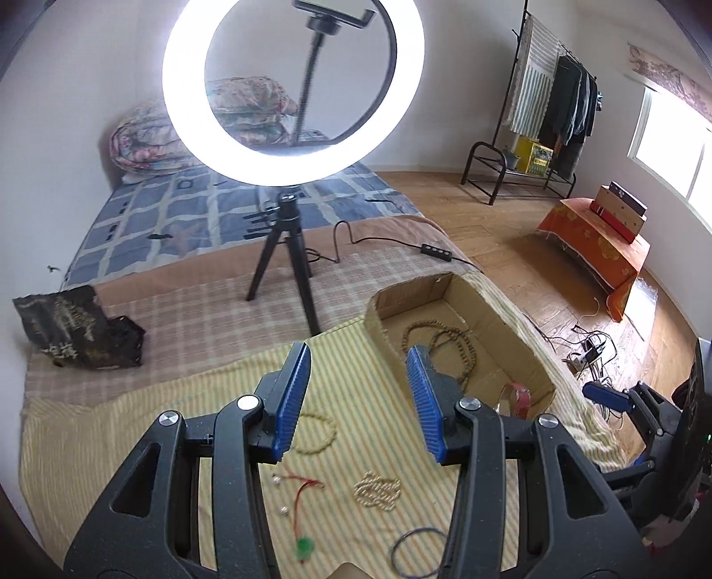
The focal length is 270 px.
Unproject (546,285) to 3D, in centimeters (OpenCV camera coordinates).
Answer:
(92.1, 2.5, 110.4)

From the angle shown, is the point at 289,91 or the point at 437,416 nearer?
the point at 437,416

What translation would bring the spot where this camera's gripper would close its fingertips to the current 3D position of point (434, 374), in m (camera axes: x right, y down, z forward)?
(0.028, -0.001, -0.038)

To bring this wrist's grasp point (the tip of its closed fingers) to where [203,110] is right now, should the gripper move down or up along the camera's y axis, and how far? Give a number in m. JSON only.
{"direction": "up", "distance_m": 0.168}

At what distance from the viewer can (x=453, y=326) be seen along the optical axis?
0.417 meters

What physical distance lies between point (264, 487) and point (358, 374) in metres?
0.188

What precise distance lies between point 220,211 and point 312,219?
0.250 m

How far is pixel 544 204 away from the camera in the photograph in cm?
200.8

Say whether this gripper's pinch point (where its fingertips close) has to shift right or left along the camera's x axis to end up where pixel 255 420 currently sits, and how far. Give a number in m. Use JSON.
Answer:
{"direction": "left", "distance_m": 0.030}

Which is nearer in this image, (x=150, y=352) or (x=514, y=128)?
(x=150, y=352)

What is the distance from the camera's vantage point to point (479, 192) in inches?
72.12

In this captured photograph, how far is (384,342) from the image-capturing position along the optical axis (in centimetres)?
32.2

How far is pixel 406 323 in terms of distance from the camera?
41.2 cm

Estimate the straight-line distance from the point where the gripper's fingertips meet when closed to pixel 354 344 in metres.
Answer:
0.257

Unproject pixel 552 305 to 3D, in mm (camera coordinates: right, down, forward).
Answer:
(882, 113, 1004)

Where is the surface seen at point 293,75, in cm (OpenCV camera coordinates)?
(-34.7, -110.6, 115.1)

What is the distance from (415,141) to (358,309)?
172.2cm

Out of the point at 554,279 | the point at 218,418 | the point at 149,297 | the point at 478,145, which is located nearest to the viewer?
the point at 218,418

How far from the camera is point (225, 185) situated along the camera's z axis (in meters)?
0.750

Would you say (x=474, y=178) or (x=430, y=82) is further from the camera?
(x=474, y=178)

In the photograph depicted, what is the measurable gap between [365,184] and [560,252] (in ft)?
4.452

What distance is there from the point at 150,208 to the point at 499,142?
2.308m

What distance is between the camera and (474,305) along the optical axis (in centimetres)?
40.4

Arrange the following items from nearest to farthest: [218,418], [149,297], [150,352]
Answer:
[218,418] < [150,352] < [149,297]

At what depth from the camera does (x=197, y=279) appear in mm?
429

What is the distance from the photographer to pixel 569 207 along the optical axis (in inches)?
47.99

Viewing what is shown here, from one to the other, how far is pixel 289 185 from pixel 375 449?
320mm
